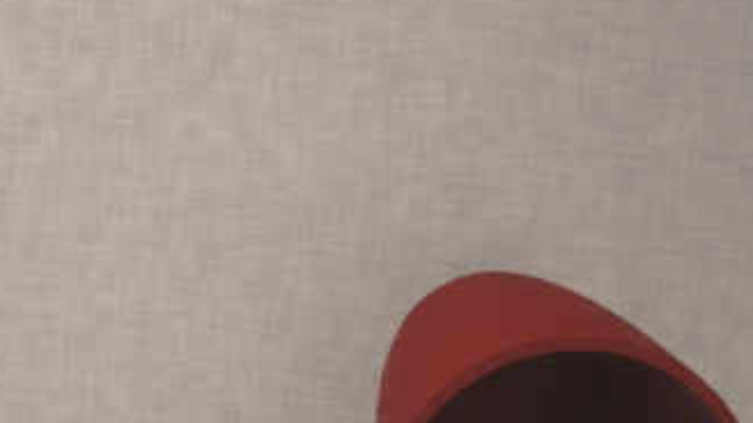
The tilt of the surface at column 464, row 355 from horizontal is 90 deg.
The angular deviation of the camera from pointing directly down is 12 deg.
